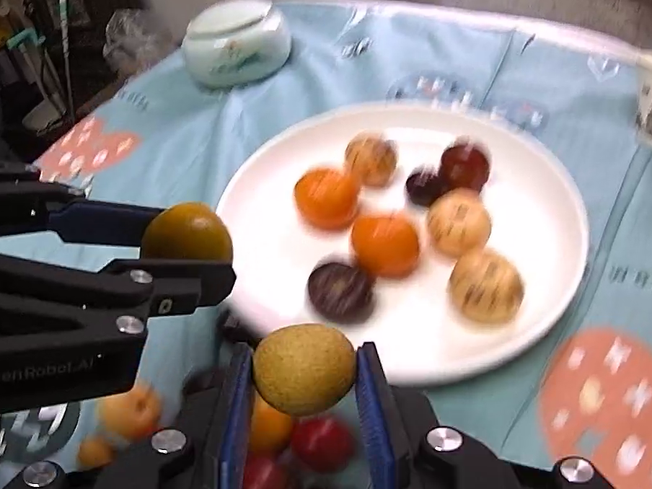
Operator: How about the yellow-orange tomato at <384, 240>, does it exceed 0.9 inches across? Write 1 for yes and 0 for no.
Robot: 1
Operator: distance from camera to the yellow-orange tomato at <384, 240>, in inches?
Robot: 10.4 inches
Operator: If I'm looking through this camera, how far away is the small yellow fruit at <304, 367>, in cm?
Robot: 10.7 centimetres
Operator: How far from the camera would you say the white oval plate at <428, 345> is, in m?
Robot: 0.246 metres
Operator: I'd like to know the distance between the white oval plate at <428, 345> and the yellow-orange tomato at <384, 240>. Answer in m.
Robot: 0.067 metres
